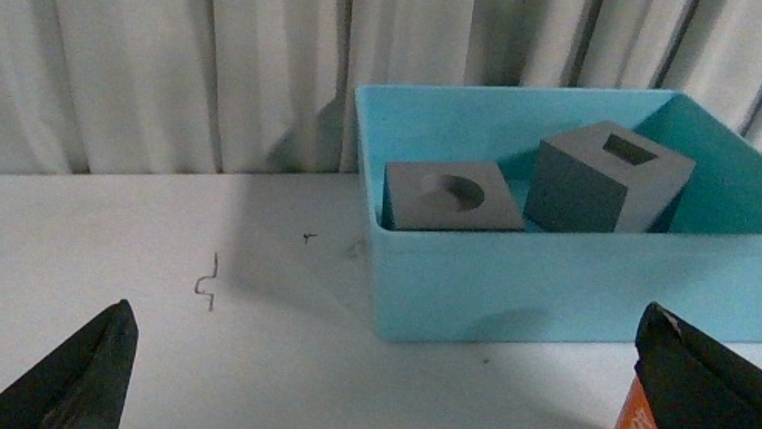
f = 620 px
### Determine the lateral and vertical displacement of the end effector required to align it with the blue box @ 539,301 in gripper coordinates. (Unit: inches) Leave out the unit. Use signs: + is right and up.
+5.6, -8.2

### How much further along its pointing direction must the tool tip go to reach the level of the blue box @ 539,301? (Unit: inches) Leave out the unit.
9.5

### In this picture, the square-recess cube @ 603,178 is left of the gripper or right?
right

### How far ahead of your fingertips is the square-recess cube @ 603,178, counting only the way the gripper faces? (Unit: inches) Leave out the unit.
13.2

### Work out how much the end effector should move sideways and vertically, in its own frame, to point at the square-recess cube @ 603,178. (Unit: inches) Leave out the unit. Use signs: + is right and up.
+8.4, -6.6

